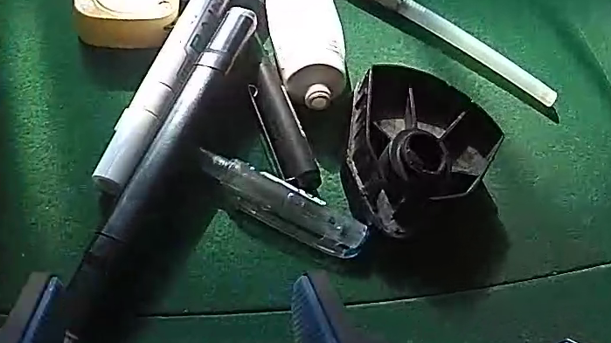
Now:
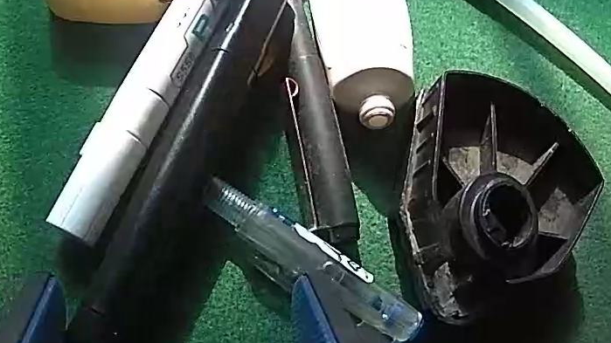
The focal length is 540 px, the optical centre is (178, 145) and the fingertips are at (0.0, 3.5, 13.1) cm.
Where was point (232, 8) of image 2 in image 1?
[216, 33]
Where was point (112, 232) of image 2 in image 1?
[126, 190]
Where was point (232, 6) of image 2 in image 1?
[216, 32]
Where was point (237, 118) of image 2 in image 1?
[219, 107]
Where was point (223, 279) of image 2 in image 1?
[215, 216]
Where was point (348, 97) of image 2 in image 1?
[296, 86]
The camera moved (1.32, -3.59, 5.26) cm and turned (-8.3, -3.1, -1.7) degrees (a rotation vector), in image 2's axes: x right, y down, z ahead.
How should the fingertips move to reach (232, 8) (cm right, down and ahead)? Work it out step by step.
In image 1: (216, 33)
Lens distortion: small
Without the rotation = (216, 33) rotated by (8.3, 3.1, 1.7) degrees = (252, -51)
Shift in y = -51 - 8 = -59 px
Pixels from centre = -51 - 145 = -196 px
Depth = (focal length * move down - pixels from centre * move ahead) / shift = (540 * (-3.59) - (-196) * 5.26) / (-59) = (-1938.6 - (-1030.96)) / (-59) = -907.64 / (-59) = 15.4 cm
Right of the camera = (x - centre x) * depth / focal length = (232 - 178) * 15.4 / 540 = 1.5 cm
Down from the camera = (y - centre y) * depth / focal length = (8 - 145) * 15.4 / 540 = -3.9 cm
Offset = (right, down, depth) - fingertips = (1.5, -3.9, 15.4) - (0.0, 3.5, 13.1) = (1.5, -7.4, 2.3) cm
Would the fingertips close on that exact spot? no
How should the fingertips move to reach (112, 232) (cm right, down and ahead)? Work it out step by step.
In image 1: (126, 190)
Lens distortion: small
Without the rotation = (126, 190) rotated by (8.3, 3.1, 1.7) degrees = (155, 110)
Shift in y = 110 - 232 = -122 px
Pixels from centre = 110 - 145 = -35 px
Depth = (focal length * move down - pixels from centre * move ahead) / shift = (540 * (-3.59) - (-35) * 5.26) / (-122) = (-1938.6 - (-184.1)) / (-122) = -1754.5 / (-122) = 14.4 cm
Right of the camera = (x - centre x) * depth / focal length = (112 - 178) * 14.4 / 540 = -1.8 cm
Down from the camera = (y - centre y) * depth / focal length = (232 - 145) * 14.4 / 540 = 2.3 cm
Offset = (right, down, depth) - fingertips = (-1.8, 2.3, 14.4) - (0.0, 3.5, 13.1) = (-1.8, -1.2, 1.3) cm
Would the fingertips close on that exact spot? no
